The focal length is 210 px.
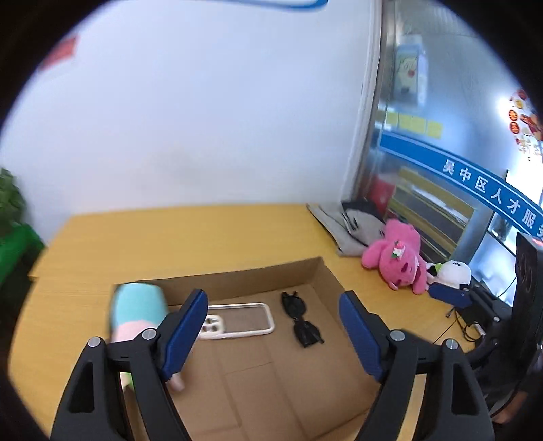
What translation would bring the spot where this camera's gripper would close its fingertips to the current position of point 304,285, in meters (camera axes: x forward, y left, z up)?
(0.374, -0.081, -0.091)

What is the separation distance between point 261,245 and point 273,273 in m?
0.21

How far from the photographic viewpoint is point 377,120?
2.688 ft

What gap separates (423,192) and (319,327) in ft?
2.37

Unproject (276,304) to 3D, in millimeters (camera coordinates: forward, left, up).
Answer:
(438, -9, -153)

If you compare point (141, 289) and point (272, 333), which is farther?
point (272, 333)

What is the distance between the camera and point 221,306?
397mm

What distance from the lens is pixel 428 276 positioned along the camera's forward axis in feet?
1.76

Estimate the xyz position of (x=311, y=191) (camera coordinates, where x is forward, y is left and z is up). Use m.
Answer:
(0.967, -0.184, 0.206)

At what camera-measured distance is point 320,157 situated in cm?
88.1

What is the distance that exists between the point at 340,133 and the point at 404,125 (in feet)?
1.05

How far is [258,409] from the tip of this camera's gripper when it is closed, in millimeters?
264

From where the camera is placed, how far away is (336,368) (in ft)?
1.04

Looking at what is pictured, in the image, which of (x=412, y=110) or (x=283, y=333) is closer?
(x=283, y=333)

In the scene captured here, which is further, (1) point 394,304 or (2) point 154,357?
(1) point 394,304

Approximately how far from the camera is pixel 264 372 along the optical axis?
0.30 metres

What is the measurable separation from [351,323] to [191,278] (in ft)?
1.09

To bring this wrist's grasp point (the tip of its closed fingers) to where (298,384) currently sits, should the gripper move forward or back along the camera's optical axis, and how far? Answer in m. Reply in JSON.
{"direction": "forward", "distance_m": 0.156}

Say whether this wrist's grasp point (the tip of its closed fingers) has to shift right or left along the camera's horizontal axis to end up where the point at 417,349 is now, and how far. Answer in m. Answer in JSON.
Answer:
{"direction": "right", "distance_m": 0.060}

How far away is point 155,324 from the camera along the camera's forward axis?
0.25m

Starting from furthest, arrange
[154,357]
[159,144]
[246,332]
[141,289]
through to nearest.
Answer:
[159,144] > [246,332] > [141,289] > [154,357]

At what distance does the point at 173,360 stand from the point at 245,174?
31.75 inches

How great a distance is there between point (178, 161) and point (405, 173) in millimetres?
958

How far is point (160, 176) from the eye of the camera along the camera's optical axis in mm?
693

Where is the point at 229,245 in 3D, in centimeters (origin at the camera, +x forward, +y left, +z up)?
(61.3, 12.9, -3.2)

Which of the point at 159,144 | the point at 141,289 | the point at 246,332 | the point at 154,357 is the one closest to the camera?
the point at 154,357

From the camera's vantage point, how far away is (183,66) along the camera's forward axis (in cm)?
49.4
